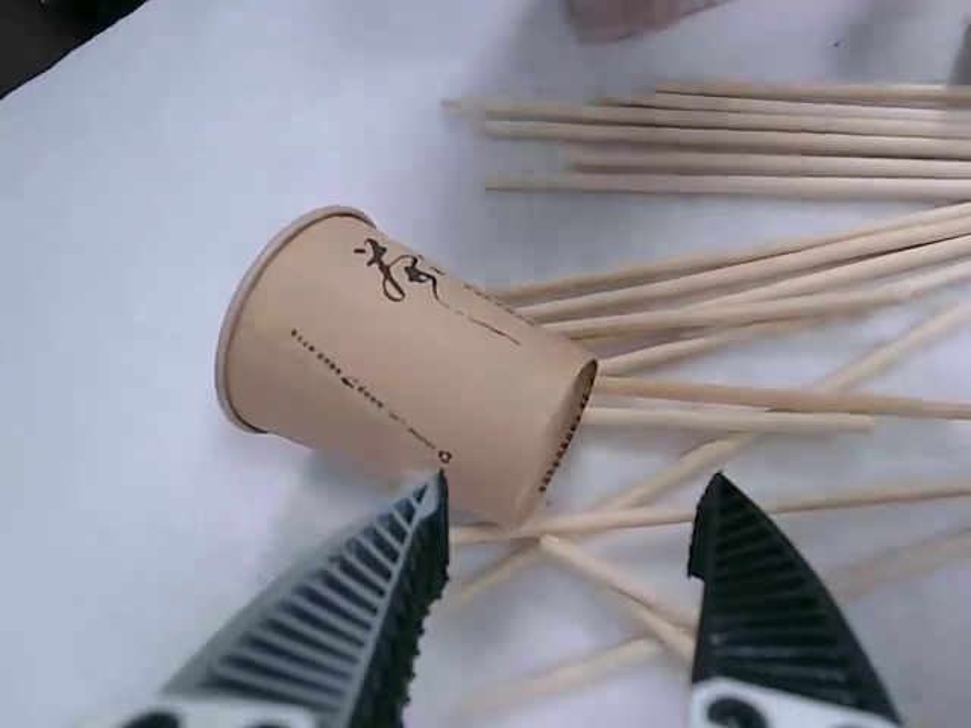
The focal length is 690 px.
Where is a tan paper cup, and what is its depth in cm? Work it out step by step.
Location: (361, 355)
Edge pixels: (355, 463), (449, 274)
Apparent size = √((449 − 355)² + (463 − 274)²) = 211 px
Real size ≈ 4.9 cm
Depth = focal length × real size / apparent size = 690 × 4.9 / 211 = 16.0 cm
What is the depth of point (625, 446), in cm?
19.2
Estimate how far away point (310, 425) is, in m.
0.159
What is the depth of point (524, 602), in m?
0.185
